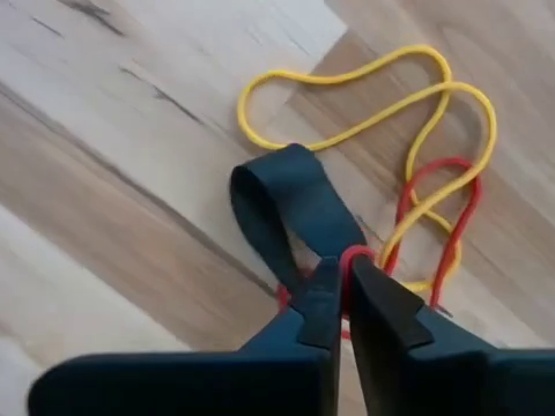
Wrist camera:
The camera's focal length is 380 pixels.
> Estimate the true distance between the spot at pixel (131, 347) and the spot at pixel (185, 240). Report lengths in centimeters.
approximately 5.5 centimetres
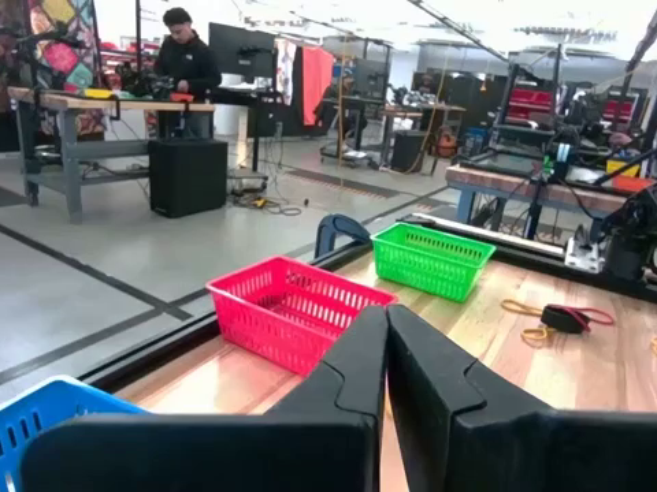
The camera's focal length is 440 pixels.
> Estimate the true distance between the spot at pixel (294, 299) and the spot at pixel (377, 245). Report lengths in centimeters.
approximately 16.1 centimetres
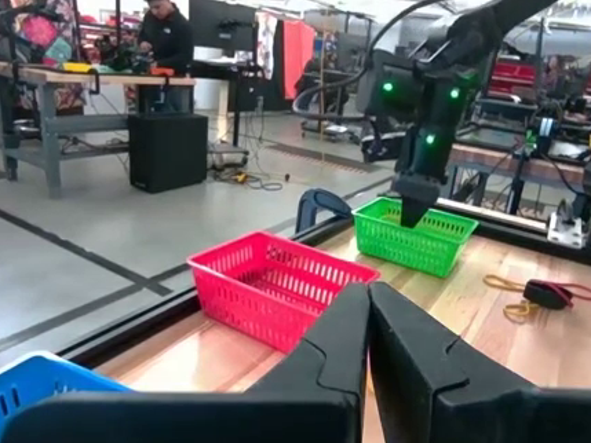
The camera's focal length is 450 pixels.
> Estimate the true distance between the spot at pixel (189, 130) and the spot at pixel (171, 172). Report lengths in centimeters.
approximately 37.2 centimetres
